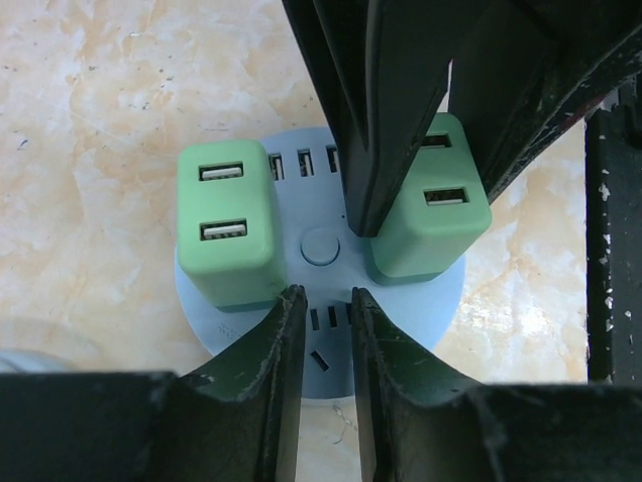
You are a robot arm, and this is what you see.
**Question:** Any idea how wide the green block-shaped plastic plug at [230, 234] is in cm? A rough figure will do.
**Answer:** approx. 3 cm

**Question:** How much does the green block-shaped plastic plug at [230, 234] measure along its longest side in cm? A rough figure will do.
**Answer:** approx. 5 cm

**Question:** Let me check the distance from the green block-shaped plastic plug at [230, 234] to the pale blue round socket at [319, 245]. [cm] A rough figure will do.
**Answer:** approx. 5 cm

**Question:** I want to know how far the green block-shaped plastic plug at [230, 234] is from the camera. [cm] A rough figure will do.
**Answer:** approx. 11 cm

